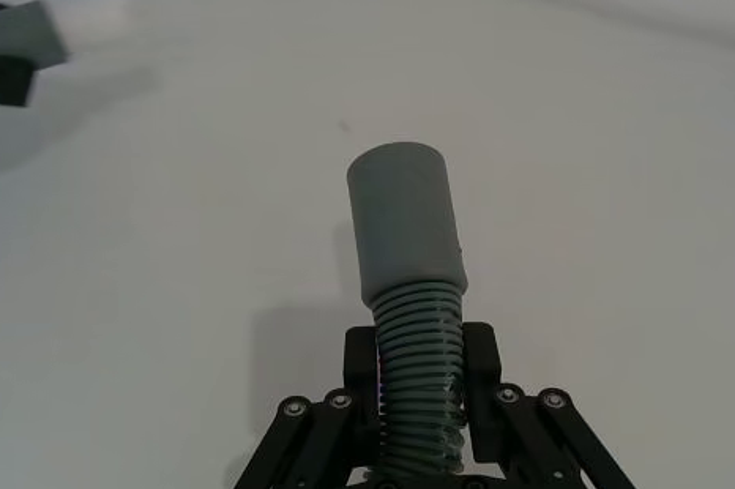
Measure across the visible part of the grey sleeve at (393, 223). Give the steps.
True size ≈ 2.9 cm
Opposite edges: (354, 230), (454, 214)
Size in pixels = √((454 − 354)² + (230 − 214)²) = 101 px
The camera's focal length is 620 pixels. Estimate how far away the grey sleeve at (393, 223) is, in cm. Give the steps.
Depth = focal length × true size / size in pixels = 620 × 2.9 / 101 = 17.8 cm
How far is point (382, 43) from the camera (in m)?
0.290
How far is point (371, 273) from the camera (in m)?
0.171
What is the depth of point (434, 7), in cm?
30.8
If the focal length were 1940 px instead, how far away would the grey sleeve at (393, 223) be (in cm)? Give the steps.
Depth = focal length × true size / size in pixels = 1940 × 2.9 / 101 = 55.7 cm
